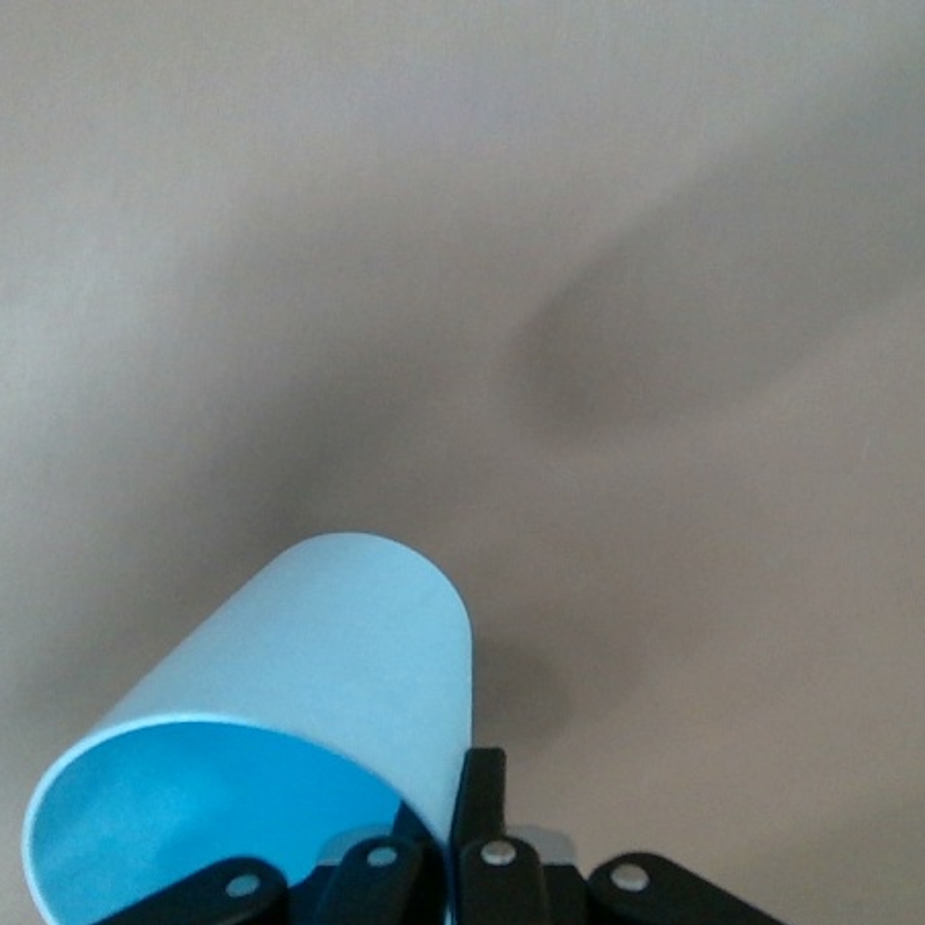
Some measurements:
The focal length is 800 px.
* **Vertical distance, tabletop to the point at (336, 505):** 0.000 meters
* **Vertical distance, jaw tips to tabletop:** 0.166 meters
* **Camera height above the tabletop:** 0.282 meters
